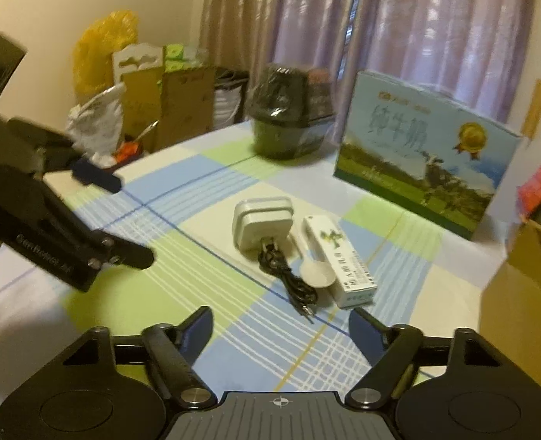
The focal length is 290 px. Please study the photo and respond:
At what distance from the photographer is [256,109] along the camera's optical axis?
48.0cm

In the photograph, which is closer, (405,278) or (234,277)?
(234,277)

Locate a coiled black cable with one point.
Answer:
(286, 273)

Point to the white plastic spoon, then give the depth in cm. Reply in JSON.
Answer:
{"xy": [317, 274], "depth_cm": 28.3}

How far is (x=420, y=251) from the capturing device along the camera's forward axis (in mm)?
369

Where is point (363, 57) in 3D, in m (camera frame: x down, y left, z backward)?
(-0.792, -0.437, -1.191)

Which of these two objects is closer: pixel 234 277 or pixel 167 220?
pixel 234 277

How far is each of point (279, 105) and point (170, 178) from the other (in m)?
0.21

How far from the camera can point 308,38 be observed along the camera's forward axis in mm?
1282

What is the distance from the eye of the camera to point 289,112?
46.4 cm

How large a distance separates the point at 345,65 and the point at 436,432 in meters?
1.48

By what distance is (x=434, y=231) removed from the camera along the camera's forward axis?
1.363 feet

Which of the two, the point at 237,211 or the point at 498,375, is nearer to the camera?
the point at 498,375

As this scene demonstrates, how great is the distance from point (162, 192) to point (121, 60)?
117.5 cm

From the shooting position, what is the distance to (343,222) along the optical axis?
403 millimetres

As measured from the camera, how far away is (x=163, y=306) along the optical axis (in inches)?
9.95

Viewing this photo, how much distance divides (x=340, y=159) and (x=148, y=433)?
1.619 feet

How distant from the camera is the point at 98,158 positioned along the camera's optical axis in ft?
3.03

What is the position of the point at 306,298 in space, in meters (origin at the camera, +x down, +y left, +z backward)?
(0.076, -0.035, -0.272)
